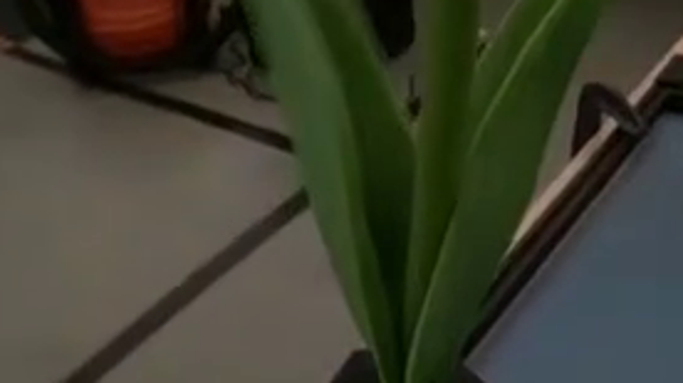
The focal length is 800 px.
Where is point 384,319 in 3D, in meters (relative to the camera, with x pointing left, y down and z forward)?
(-0.005, 0.015, 0.094)

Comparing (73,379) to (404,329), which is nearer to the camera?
(404,329)

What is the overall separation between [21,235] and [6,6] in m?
1.701

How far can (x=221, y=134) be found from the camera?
2.536m

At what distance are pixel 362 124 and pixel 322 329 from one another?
5.616ft

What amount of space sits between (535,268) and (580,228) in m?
0.063

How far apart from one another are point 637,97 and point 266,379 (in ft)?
3.623

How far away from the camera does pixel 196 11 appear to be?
9.614ft

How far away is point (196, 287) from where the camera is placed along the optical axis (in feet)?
6.372

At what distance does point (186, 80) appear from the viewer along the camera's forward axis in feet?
9.398

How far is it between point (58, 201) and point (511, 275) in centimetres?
196.0

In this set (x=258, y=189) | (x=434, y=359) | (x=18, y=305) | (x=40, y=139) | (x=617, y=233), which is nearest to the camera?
(x=434, y=359)

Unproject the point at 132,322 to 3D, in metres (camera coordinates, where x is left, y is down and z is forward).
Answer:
(0.491, 0.309, 1.862)

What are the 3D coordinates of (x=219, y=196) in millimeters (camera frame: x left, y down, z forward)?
(344, 17, 2263)

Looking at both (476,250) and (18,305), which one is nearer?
(476,250)

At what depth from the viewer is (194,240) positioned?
209.8 cm

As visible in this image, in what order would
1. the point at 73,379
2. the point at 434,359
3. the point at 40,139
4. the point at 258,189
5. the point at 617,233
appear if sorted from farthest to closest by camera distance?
the point at 40,139
the point at 258,189
the point at 73,379
the point at 617,233
the point at 434,359

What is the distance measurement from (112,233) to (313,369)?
30.80 inches

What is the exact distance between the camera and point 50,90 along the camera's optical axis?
9.530 feet

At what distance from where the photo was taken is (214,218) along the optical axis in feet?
7.135

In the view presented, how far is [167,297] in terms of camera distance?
1918 mm

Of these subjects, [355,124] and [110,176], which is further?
[110,176]

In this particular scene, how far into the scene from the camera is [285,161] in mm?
2379
